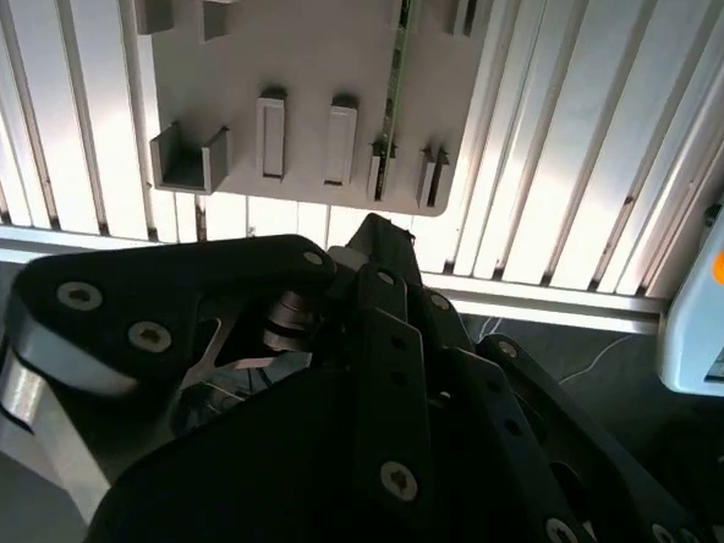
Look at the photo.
Q1. Work out whether pixel (x=202, y=15) or pixel (x=109, y=338) is the more distant one. Tell me briefly.
A1. pixel (x=202, y=15)

Q2. distance from camera to pixel (x=576, y=193)? Measure in mm. Tell me briefly.
A2. Depth: 357 millimetres.

Q3. I wonder if pixel (x=406, y=438) is further away from the camera than pixel (x=88, y=17). Yes or no?
A3. no

Q4. how far is pixel (x=202, y=15) from pixel (x=88, y=17) in real life
Measure in mm. Tell me briefly.
A4. approx 99 millimetres

Q5. What's the as-the-crow-flies distance from pixel (x=109, y=256) to pixel (x=410, y=390)? Measure in mm. Tell me briefly.
A5. About 58 millimetres, straight-line.

Q6. Tell me how far into the scene pixel (x=109, y=256) sits, measured from the camera. Measure in mm. Tell me briefly.
A6. Maybe 83 millimetres.

Q7. Please tell me the depth of pixel (x=410, y=390) as seen from the camera. Measure in mm. Tell me briefly.
A7. Roughly 85 millimetres.

